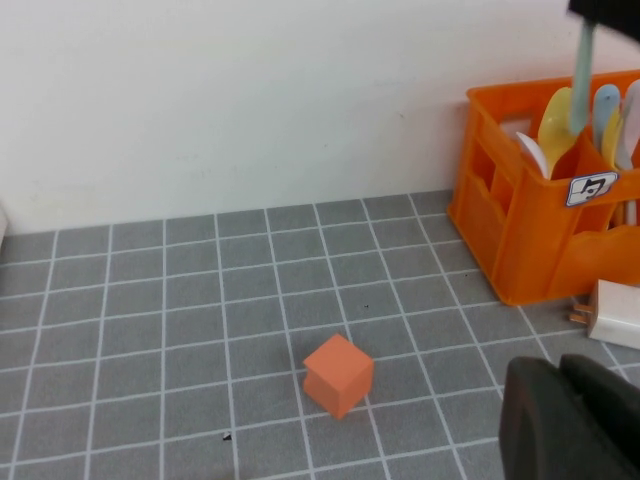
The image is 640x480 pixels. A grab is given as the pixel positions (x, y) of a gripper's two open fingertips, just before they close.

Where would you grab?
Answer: [[301, 411], [389, 376]]

